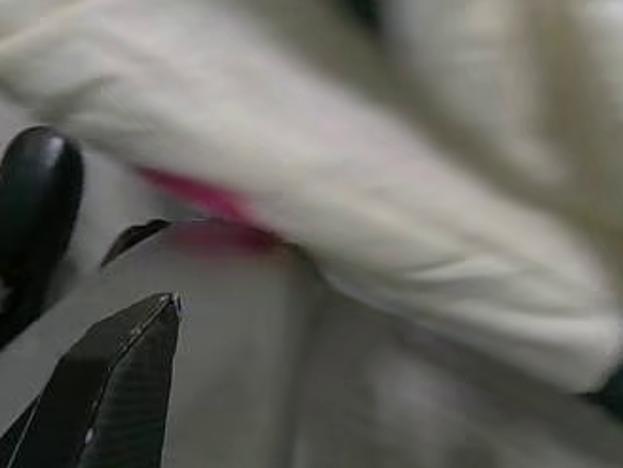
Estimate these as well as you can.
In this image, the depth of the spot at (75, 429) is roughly 0.08 m.
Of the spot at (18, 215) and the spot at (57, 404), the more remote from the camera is the spot at (18, 215).
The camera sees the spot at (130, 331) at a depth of 0.10 m.
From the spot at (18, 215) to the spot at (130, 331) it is 0.59 m.
